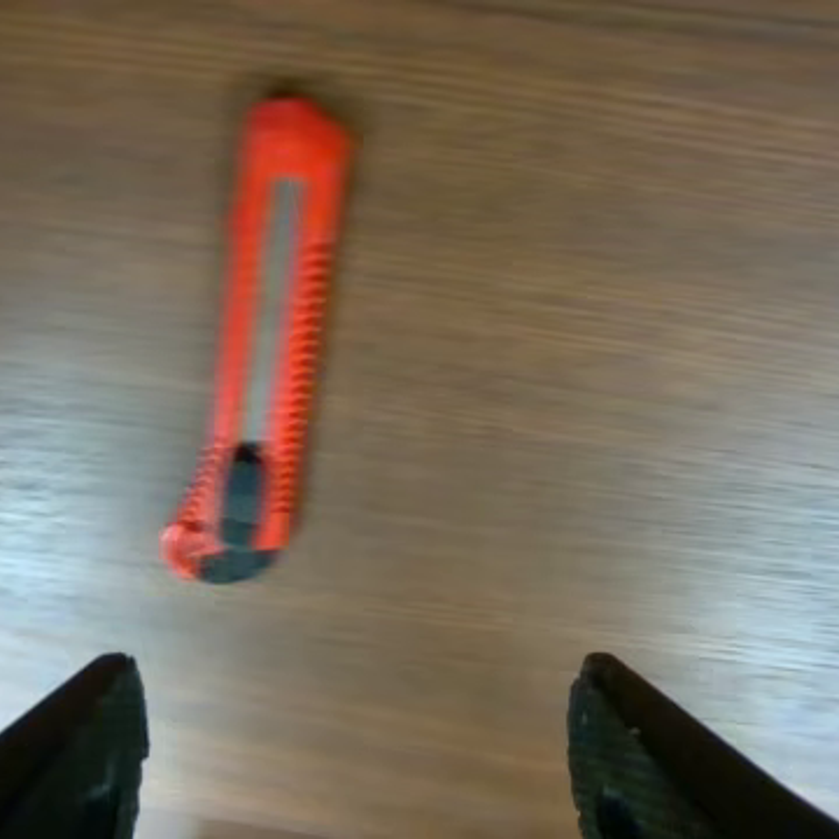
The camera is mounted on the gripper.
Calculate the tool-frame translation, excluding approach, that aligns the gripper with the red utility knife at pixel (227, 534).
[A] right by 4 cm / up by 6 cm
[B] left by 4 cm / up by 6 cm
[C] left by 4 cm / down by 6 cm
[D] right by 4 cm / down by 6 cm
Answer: C
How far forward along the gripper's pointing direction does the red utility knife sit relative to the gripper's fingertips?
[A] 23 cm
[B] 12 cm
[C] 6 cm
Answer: B
